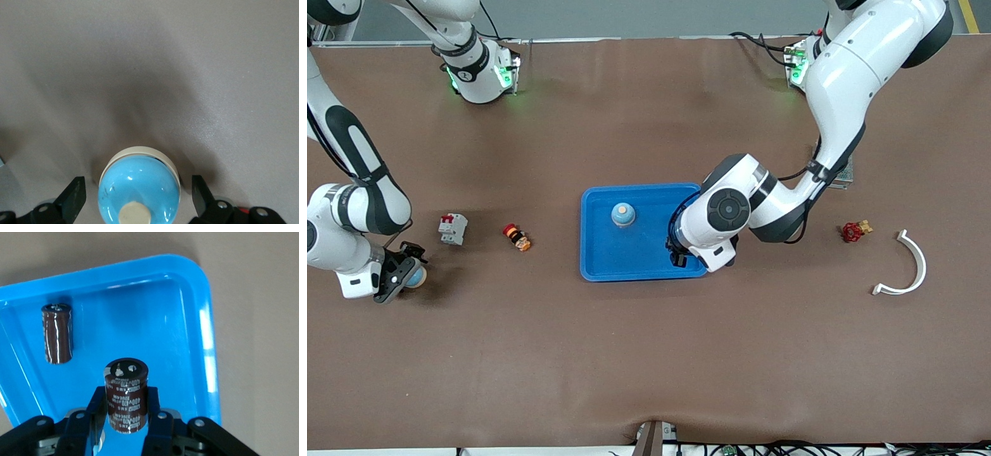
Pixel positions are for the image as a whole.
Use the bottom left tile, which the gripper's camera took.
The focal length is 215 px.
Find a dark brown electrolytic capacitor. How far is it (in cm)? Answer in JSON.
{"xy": [57, 334], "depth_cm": 21.9}
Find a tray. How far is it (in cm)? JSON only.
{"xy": [205, 335], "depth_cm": 19.4}
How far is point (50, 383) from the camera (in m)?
0.281
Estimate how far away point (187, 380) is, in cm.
24.8
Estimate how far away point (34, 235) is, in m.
0.215
